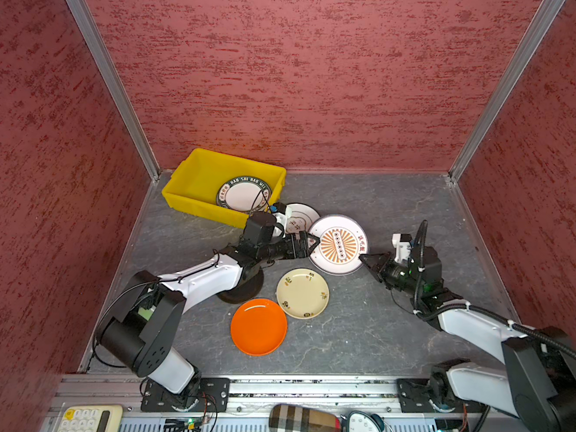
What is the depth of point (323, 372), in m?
0.79
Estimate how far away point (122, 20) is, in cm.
85.4
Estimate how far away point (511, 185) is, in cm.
97.8
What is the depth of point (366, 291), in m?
0.93
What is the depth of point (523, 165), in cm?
93.2
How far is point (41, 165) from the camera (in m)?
0.70
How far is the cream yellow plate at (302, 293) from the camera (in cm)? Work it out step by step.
Endpoints: (276, 293), (329, 293)
Physical size ~ 15.5 cm
Apparent size = 329 - 276 = 53 px
Focal length ~ 310 px
Distance = focal length * physical size / apparent size = 310 * 15.5 / 53 = 90.7 cm
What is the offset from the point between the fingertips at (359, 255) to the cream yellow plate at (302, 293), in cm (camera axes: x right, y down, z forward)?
-15.9, 11.5, 3.6
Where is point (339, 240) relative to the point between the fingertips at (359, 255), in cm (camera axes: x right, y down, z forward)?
-5.3, -4.0, 2.5
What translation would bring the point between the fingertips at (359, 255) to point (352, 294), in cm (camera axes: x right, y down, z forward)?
-1.0, 12.4, 4.8
